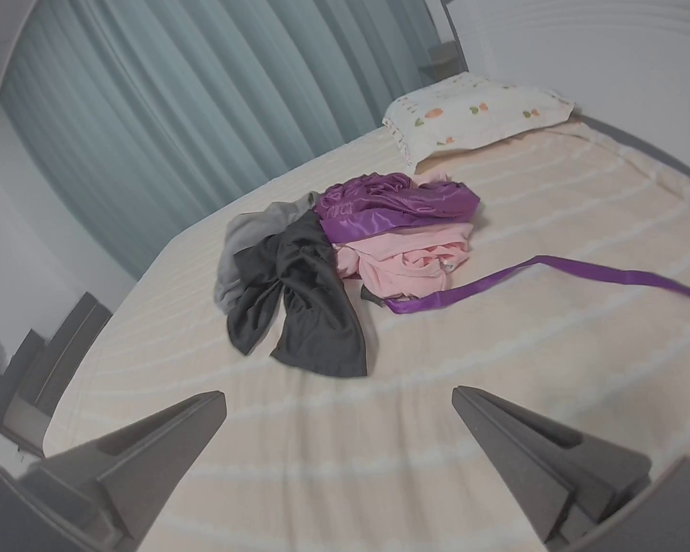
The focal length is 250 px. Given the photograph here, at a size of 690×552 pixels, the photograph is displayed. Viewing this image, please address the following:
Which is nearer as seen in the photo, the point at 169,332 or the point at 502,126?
the point at 502,126

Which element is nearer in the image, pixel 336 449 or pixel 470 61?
pixel 336 449

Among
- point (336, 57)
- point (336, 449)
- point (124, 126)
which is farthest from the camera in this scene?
point (124, 126)

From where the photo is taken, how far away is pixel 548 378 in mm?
178

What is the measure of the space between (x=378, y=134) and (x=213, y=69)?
1067 millimetres

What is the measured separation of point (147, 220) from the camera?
1.730 metres

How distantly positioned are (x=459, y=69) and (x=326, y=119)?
2.496 ft

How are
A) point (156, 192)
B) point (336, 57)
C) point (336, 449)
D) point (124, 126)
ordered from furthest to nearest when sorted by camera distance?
point (156, 192), point (124, 126), point (336, 57), point (336, 449)

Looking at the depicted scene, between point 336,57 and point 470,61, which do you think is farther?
point 336,57

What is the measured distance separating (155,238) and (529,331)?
2.526 metres

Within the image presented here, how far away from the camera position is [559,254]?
0.251 meters

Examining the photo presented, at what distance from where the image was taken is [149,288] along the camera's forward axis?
92.1 centimetres

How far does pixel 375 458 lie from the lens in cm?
20.0

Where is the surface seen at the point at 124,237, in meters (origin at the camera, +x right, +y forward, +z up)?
(-2.093, 1.845, 0.363)

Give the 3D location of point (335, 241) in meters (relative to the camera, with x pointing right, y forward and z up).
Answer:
(-0.014, 0.375, 0.052)

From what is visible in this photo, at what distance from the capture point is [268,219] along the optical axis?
0.477 metres

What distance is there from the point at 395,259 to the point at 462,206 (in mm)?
110

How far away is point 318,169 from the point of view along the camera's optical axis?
95.4 centimetres

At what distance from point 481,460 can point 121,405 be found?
70.6 cm

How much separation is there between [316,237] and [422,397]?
265mm

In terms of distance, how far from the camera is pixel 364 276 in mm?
355

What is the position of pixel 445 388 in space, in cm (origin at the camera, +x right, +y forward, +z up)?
(9.7, 22.0, -10.7)

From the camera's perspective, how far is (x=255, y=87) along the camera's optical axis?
114.5 cm
